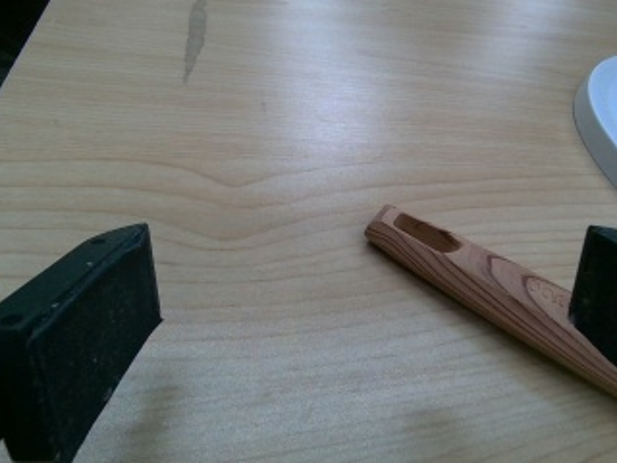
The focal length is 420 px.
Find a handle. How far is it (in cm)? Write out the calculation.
Location: (494, 286)
Opposite edges: (519, 339), (551, 284)
Span in the image = √((551 - 519)² + (339 - 284)²) = 64 px
Real span ≈ 2.0 cm
Depth = focal length · real span / span in the image = 420 · 2.0 / 64 = 13.1 cm
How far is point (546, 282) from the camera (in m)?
0.13
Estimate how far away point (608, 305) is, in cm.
7.3
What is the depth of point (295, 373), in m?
0.12
